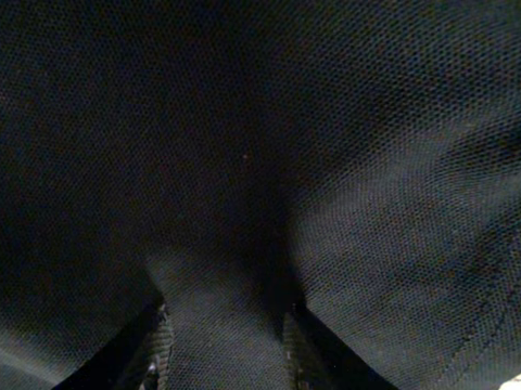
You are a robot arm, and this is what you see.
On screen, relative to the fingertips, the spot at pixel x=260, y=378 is lower.
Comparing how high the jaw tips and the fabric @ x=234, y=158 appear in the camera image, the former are lower.
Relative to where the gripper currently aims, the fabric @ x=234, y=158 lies 0.002 m to the right and 0.045 m up.
